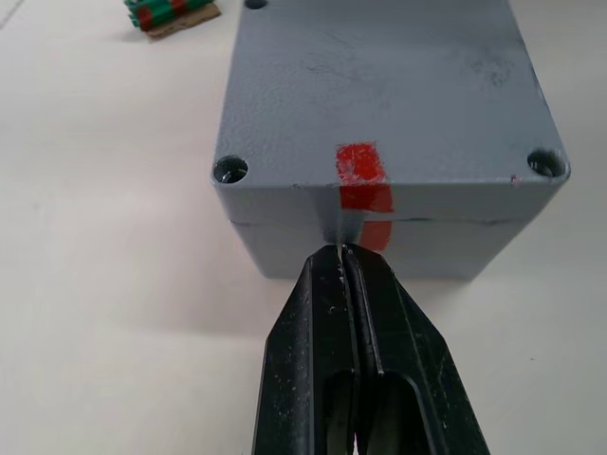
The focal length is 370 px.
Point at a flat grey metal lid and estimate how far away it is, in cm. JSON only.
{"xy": [379, 96], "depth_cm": 8.9}
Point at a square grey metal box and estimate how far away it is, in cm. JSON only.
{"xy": [417, 248], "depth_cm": 10.4}
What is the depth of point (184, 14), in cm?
20.7
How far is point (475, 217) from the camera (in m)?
0.088
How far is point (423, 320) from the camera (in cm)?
6.9
